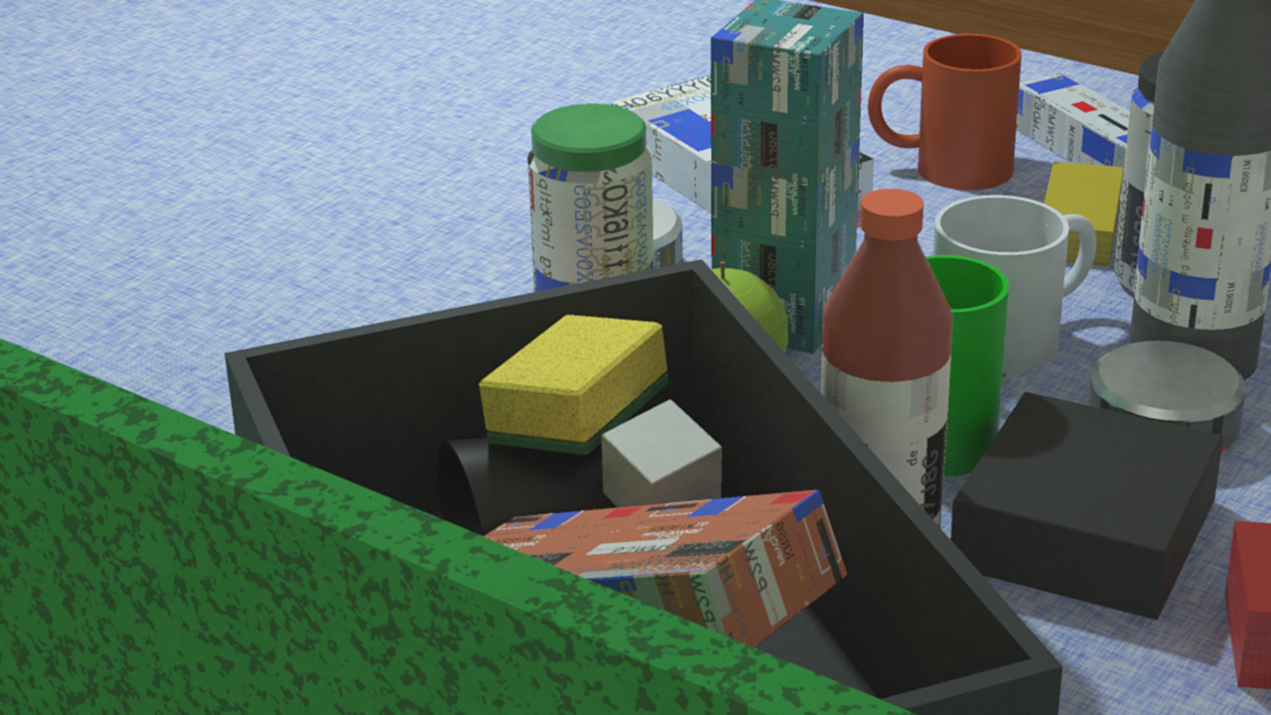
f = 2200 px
- Depth of the can seen at (1171,386) from the viewer? Reply in plain English.
- Estimated at 4.0ft.
- Check whether the box seen at (787,152) lies at a greater depth than the surface at (517,441). Yes or no?
- Yes.
- Say which is nearer to the lens: the surface at (1207,37) or the mug seen at (959,110). Reply in plain English.
- Looks like the surface at (1207,37).
- Depth reading at the block seen at (1089,201)? Reply in plain English.
- It's about 4.7ft away.
- So is the surface at (1030,619) further from the camera than 8.3ft, would you say? Yes or no?
- No.
- Range to the surface at (173,194)? Reply in plain English.
- Estimated at 5.1ft.
- Measure how far the box seen at (787,152) and the can seen at (1171,386) are from each other. Reply in plain English.
- Roughly 0.8ft in a straight line.
- distance camera the surface at (1102,606)
Reply in plain English.
- The camera is 3.6ft from the surface at (1102,606).
